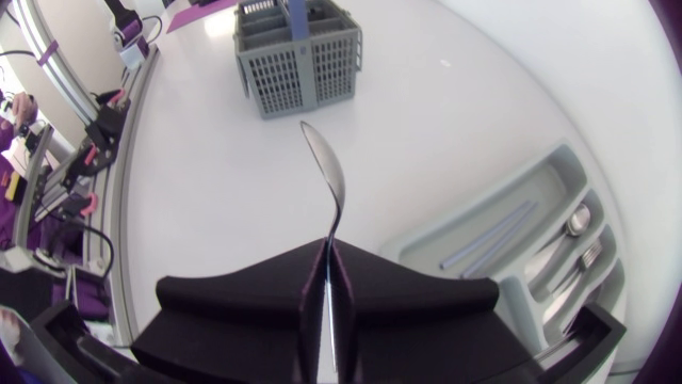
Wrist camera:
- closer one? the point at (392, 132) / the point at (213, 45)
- the point at (392, 132)
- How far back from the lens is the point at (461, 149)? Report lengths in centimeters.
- 30.1 centimetres
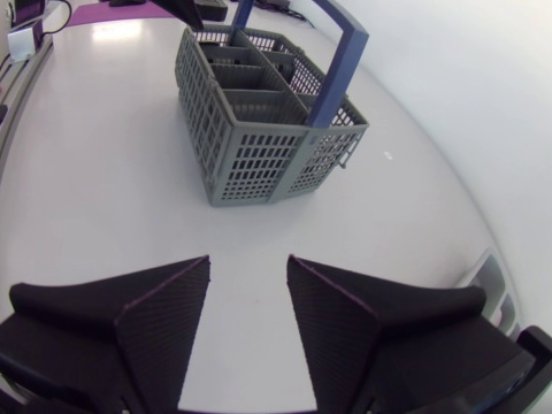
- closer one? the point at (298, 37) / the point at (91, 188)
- the point at (91, 188)
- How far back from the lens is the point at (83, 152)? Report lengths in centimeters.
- 24.6 centimetres
